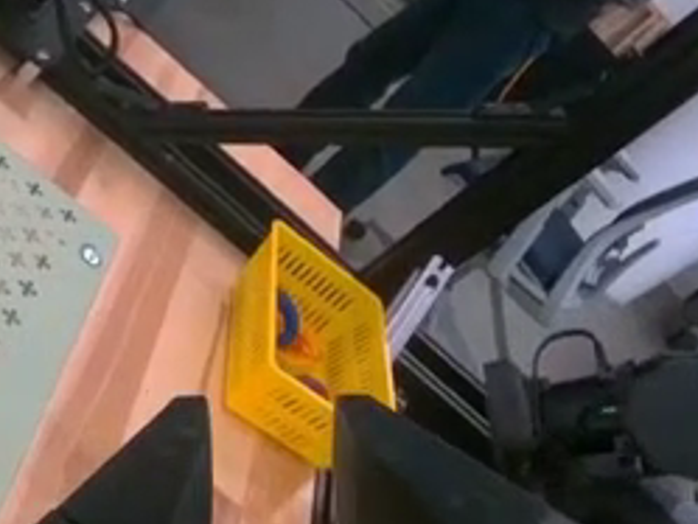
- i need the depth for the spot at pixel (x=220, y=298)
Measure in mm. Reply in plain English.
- Around 646 mm.
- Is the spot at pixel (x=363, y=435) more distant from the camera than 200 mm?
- no
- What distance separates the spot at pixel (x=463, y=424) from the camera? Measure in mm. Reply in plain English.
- Close to 804 mm.
